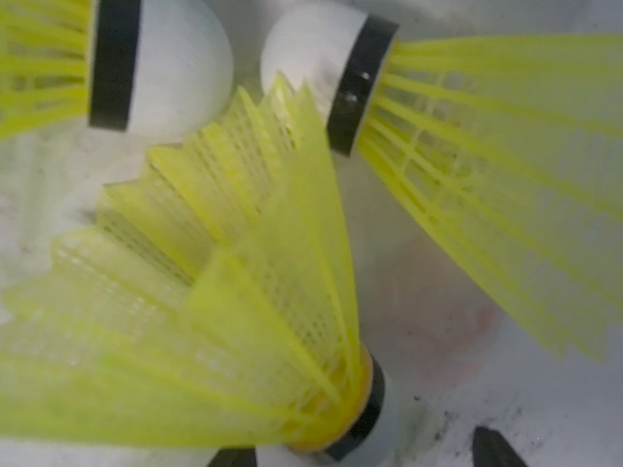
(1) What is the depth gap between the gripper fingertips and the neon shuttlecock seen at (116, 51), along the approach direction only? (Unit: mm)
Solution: About 10 mm, forward only.
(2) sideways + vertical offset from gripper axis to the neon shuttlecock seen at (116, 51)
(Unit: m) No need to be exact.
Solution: Move the gripper 0.04 m left and 0.08 m up.
